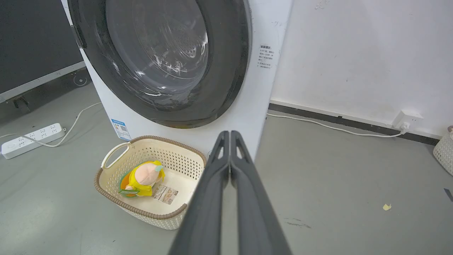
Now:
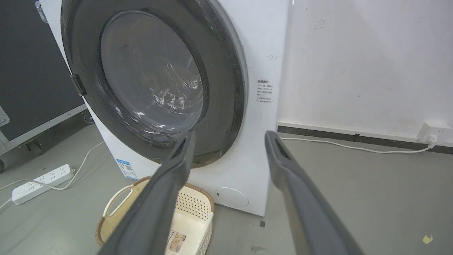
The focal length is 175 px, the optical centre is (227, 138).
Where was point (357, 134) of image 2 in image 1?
[340, 116]
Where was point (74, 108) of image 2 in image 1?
[64, 67]
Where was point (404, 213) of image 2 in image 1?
[371, 185]
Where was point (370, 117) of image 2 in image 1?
[354, 101]
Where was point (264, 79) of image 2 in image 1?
[267, 45]
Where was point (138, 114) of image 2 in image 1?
[138, 73]
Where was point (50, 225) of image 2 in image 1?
[44, 179]
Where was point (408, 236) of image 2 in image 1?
[371, 204]
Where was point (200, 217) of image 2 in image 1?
[191, 176]
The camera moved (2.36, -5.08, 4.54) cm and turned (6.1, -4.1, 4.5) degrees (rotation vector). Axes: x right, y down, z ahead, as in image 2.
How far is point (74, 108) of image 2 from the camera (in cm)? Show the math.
In image 1: (64, 67)
Lens distortion: too large to triangulate
Depth ≈ 108.9 cm
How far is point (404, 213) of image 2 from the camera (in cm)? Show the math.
In image 1: (371, 185)
Lens distortion: too large to triangulate
Depth ≈ 60.1 cm
